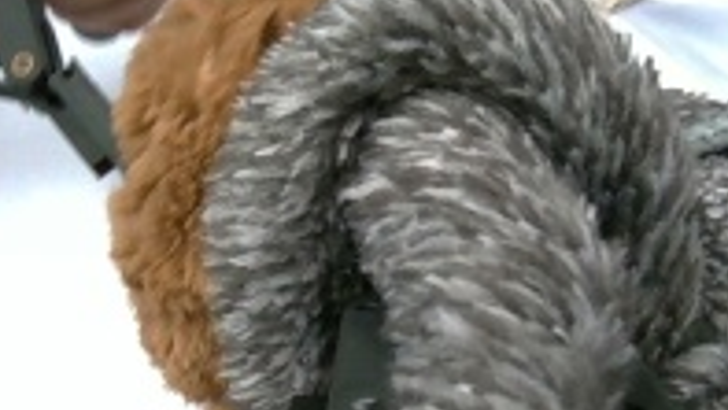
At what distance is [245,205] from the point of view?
9.5 centimetres

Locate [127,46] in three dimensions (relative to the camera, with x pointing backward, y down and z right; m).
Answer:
(-0.409, -0.077, -0.116)

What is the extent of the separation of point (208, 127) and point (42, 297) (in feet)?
0.65

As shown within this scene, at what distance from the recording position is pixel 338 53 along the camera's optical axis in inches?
3.50

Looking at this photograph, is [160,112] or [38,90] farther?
[38,90]

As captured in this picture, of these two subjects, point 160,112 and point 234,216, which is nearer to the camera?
point 234,216

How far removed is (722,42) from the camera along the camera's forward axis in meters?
0.33

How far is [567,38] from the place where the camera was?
9.1cm

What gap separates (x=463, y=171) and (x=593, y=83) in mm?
19

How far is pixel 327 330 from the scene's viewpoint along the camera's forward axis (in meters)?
0.10

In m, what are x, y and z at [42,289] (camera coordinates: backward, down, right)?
(-0.311, 0.033, -0.124)

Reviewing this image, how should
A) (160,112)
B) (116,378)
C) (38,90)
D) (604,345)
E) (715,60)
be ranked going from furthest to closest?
(715,60)
(116,378)
(38,90)
(160,112)
(604,345)

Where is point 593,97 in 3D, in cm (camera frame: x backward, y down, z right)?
(-9.1, -1.2, 2.6)

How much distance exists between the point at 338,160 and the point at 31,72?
13.8cm

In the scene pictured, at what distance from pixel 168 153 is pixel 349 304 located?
60mm

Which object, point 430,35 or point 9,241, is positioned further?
point 9,241

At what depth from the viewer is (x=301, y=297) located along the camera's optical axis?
9.6cm

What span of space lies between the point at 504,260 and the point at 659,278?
3.0cm

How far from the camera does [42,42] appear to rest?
0.20 meters

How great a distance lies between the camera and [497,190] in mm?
83

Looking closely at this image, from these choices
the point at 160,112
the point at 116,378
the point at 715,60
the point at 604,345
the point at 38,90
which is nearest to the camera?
the point at 604,345

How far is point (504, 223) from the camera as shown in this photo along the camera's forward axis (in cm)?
8.1

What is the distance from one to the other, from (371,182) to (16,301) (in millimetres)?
262
